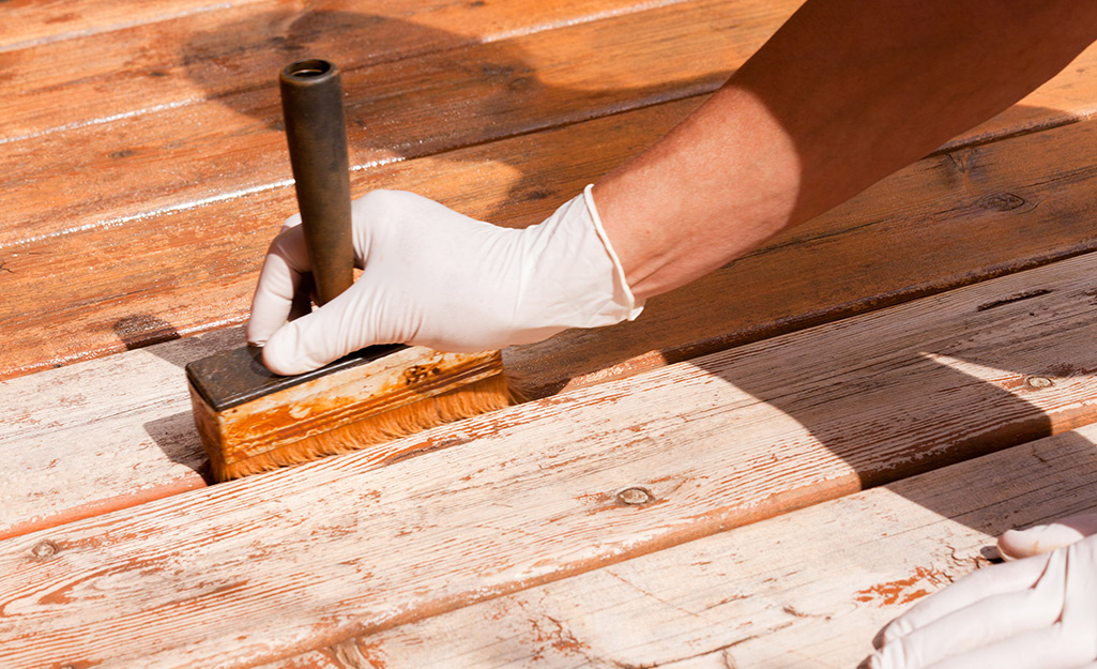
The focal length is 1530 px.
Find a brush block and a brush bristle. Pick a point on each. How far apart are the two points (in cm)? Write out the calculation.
Brush block: at (316, 396), depth ≈ 75.1 cm
Brush bristle: at (381, 427), depth ≈ 77.5 cm
Difference across the image ≈ 3.3 cm
Depth difference = 77.5 − 75.1 = 2.4 cm
Total distance = √(difference across the image² + depth difference²) = √(3.3² + 2.4²) = 4.1 cm
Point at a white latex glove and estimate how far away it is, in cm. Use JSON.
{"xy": [442, 282], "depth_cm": 75.5}
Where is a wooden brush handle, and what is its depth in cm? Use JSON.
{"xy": [320, 171], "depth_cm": 68.6}
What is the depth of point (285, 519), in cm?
72.1
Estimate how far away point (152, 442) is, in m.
0.77
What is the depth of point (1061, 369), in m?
0.78
